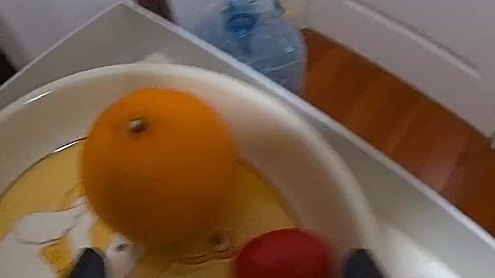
Relative to the orange near (158, 155), is steering to the left a move away from or toward it?
Answer: Toward.
Which would a vertical shutter slit moving right-to-left across the frame expose first, the orange near (158, 155) or the red fruit near (284, 266)?
Answer: The red fruit.
Reading the image from its top edge downward, does the red fruit near (284, 266) come before the orange near (158, 155)?
Answer: No.
